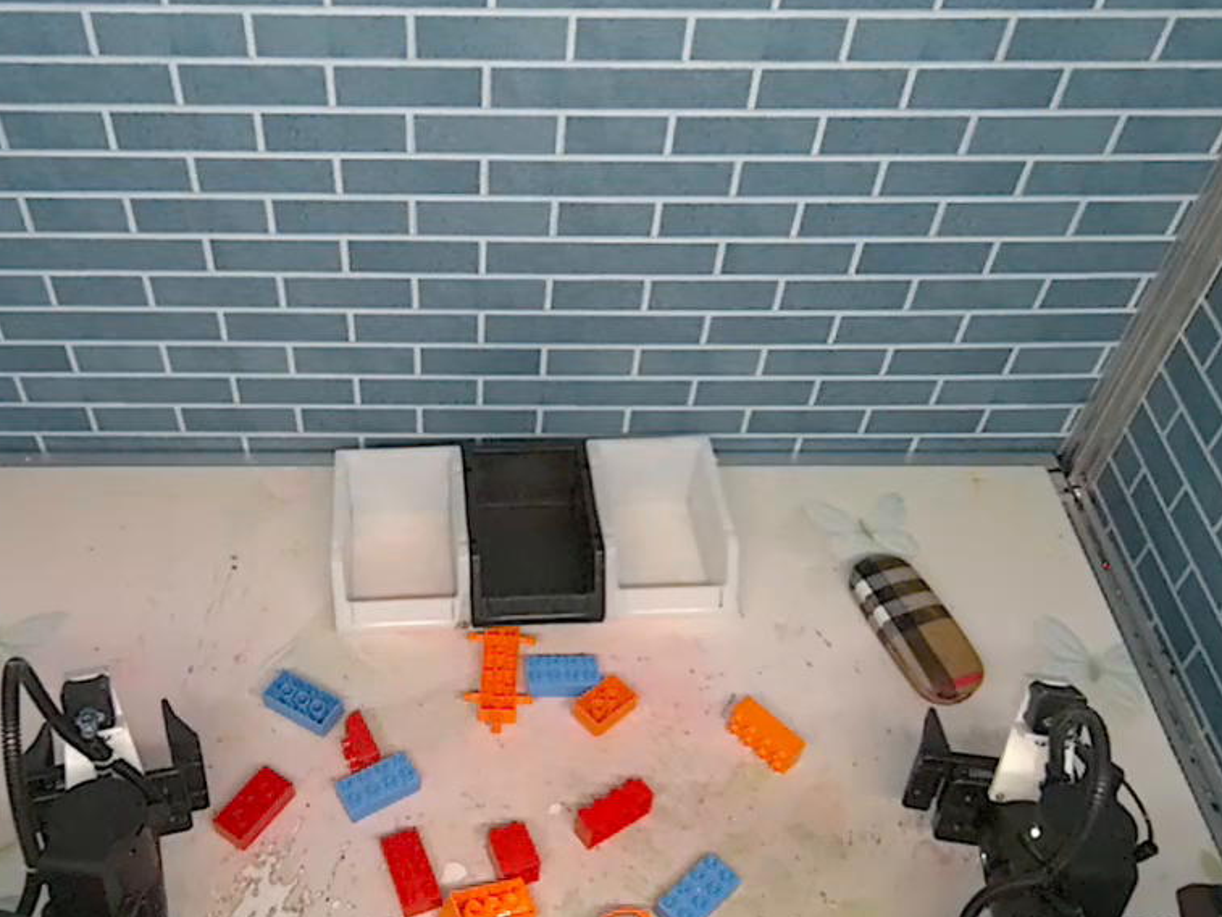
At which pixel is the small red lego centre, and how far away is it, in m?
(510, 848), 0.934 m
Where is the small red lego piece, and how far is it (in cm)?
(362, 749), 98.1 cm
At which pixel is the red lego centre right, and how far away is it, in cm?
(619, 811), 96.3 cm
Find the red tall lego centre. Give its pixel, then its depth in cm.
(409, 867), 92.9 cm
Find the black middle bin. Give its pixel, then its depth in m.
(530, 504), 1.196 m
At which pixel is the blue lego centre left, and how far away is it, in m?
(370, 788), 0.974 m
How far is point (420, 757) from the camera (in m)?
1.009
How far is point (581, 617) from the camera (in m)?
1.064
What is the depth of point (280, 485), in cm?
123.1
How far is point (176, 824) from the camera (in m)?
0.856
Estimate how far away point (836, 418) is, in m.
1.236
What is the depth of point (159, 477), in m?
1.229
